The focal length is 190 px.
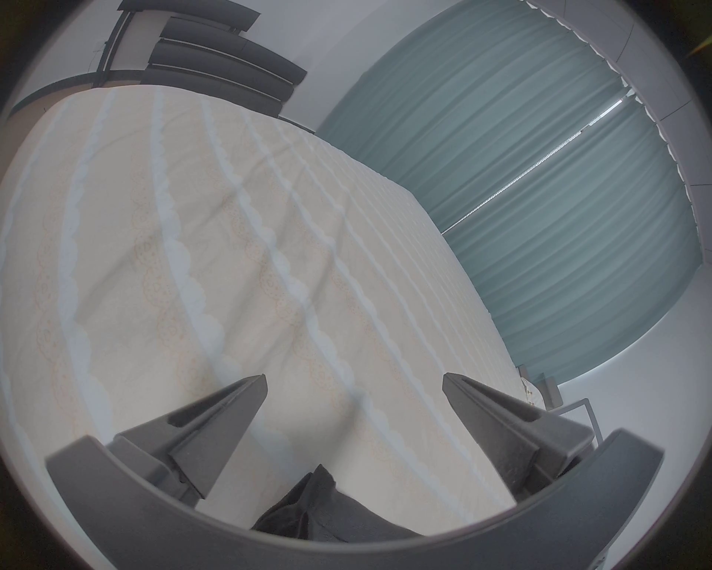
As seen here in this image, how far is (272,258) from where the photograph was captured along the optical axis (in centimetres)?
15.8

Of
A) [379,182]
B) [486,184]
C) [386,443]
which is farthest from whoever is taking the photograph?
[486,184]

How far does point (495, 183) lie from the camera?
40.92 inches

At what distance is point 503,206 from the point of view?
3.480 ft

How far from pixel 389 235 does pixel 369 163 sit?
1443 millimetres

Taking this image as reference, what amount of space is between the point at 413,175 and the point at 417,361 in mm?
1468

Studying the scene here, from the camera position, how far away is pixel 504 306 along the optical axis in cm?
124.9

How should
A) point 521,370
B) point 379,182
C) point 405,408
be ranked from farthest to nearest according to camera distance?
point 521,370
point 379,182
point 405,408

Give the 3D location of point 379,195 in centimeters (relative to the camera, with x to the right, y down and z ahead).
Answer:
(6.9, -25.0, 50.9)

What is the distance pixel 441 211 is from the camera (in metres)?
1.290

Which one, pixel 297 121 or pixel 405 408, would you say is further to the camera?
pixel 297 121

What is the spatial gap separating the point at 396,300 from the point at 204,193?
0.851ft

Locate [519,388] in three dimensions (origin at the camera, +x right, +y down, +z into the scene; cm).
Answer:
(88.9, 56.0, 76.3)

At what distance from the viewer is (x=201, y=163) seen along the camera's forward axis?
0.145 m

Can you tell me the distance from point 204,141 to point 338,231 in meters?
0.209

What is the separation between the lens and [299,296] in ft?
0.522

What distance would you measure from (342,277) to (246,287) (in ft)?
0.344

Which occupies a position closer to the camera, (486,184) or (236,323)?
(236,323)

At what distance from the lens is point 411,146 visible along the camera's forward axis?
4.090 feet

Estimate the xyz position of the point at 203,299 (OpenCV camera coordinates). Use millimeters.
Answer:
(-97, 9, 103)

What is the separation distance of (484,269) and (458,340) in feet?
3.808

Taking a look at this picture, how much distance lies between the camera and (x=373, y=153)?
1425mm

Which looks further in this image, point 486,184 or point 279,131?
point 486,184
